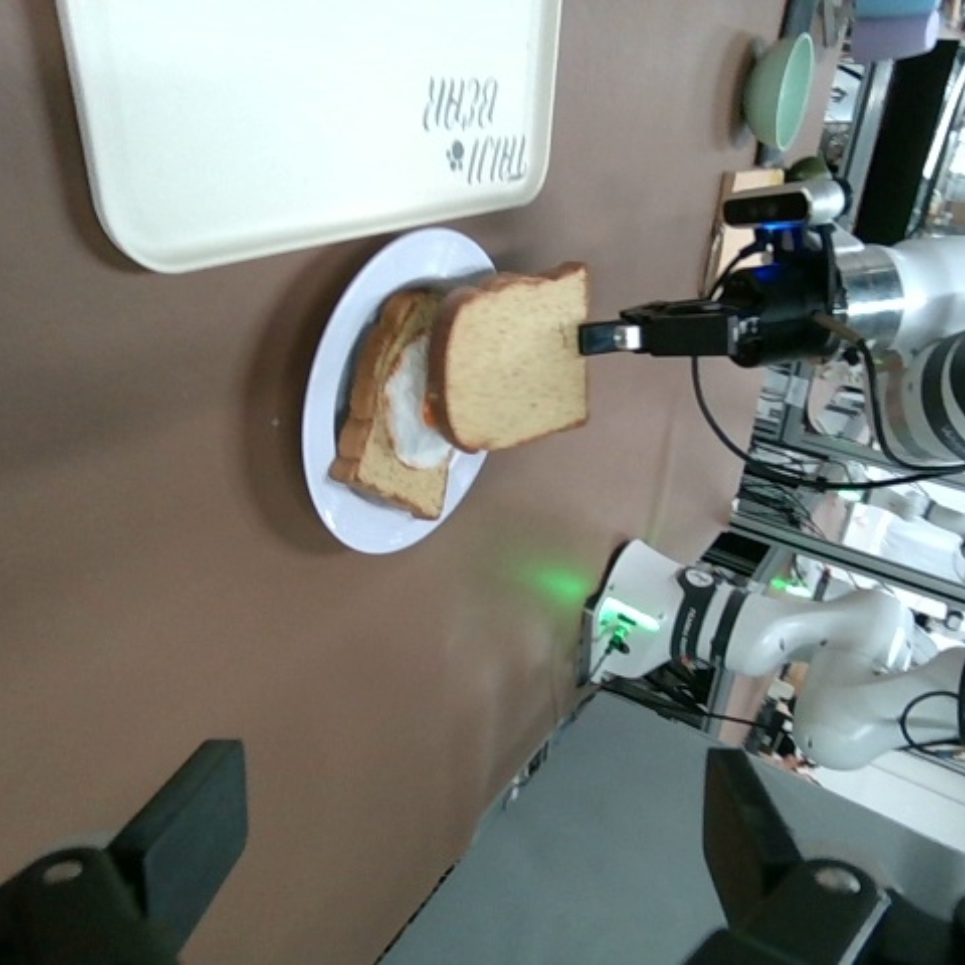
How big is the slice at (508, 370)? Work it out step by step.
Physical size ~ 11.7 cm
Edge pixels: (508, 274), (508, 447)
Size in pixels = 447 - 274 = 173 px
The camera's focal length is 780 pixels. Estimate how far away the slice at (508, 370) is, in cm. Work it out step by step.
Distance from the camera = focal length * physical size / size in pixels = 780 * 11.7 / 173 = 52.8 cm
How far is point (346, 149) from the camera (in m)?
0.440
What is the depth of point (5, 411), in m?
0.322
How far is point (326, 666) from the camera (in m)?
0.573
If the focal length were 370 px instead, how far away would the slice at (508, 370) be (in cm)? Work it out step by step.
Distance from the camera = focal length * physical size / size in pixels = 370 * 11.7 / 173 = 25.0 cm
